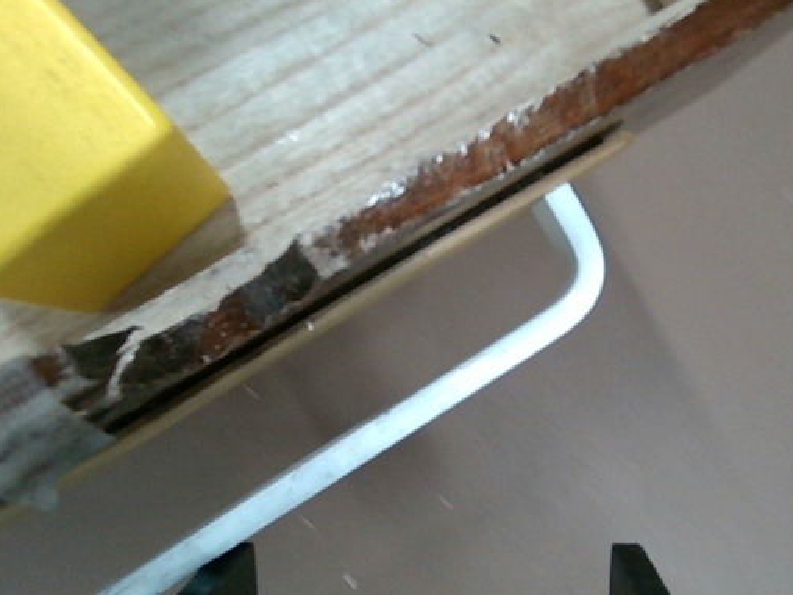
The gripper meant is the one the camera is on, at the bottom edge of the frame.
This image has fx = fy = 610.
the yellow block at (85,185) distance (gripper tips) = 12.2 cm.
